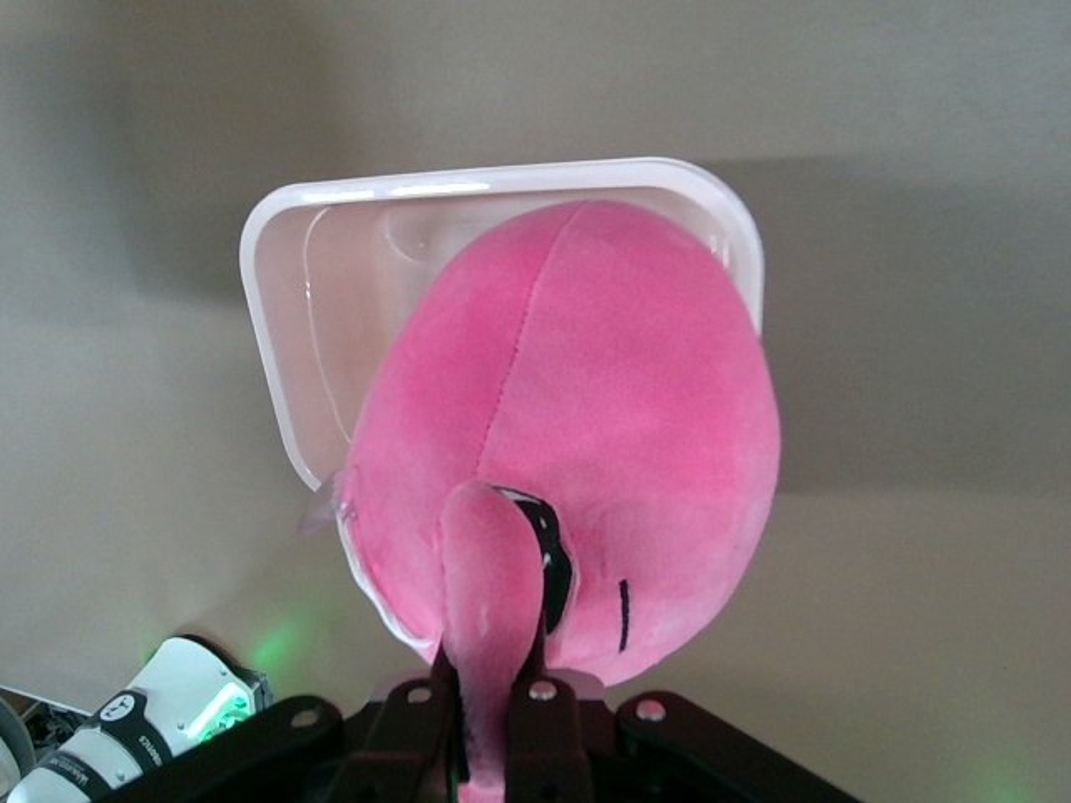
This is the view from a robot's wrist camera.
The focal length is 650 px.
Before I do anything, I need to know how wide the plush is. Give it in m.
Answer:
0.14
Please report the distance between the lens and the plush. Give it in m.
Answer:
0.16
